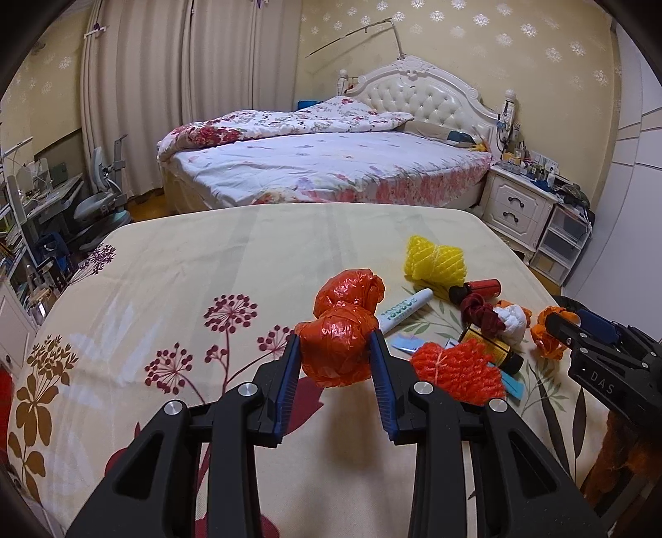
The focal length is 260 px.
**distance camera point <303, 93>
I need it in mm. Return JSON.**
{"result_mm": 2603}

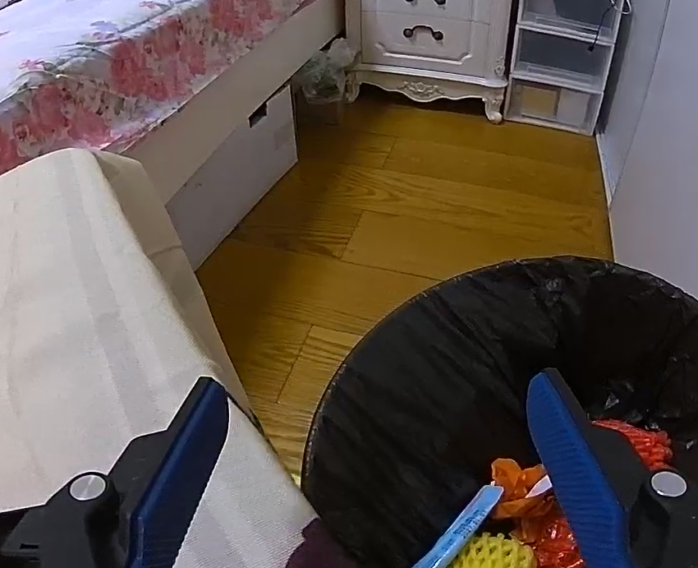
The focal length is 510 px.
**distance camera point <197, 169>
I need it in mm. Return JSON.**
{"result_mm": 984}

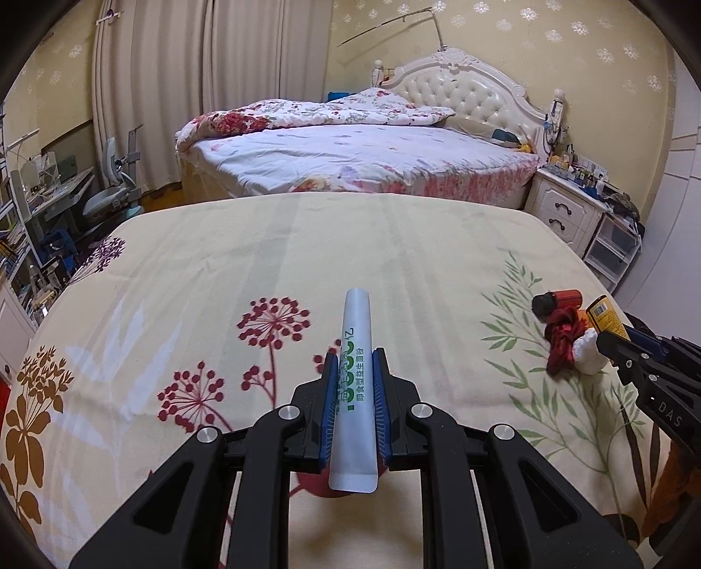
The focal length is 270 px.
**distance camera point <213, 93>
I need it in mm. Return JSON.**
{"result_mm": 1689}

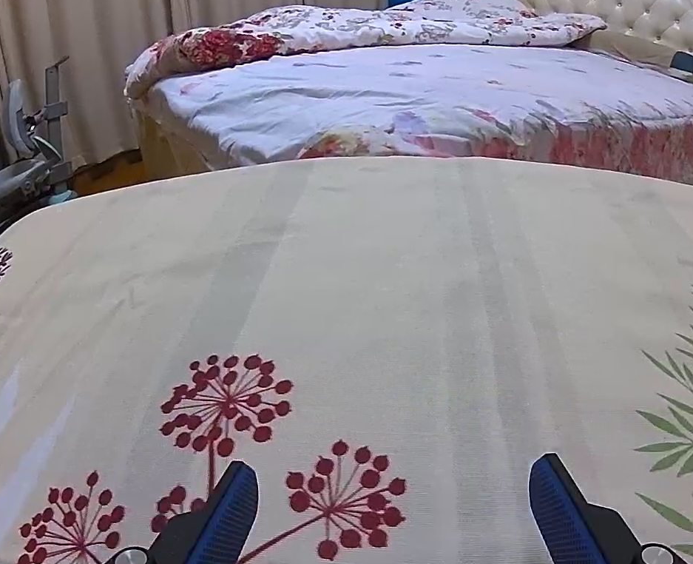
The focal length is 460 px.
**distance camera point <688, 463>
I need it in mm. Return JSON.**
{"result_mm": 128}

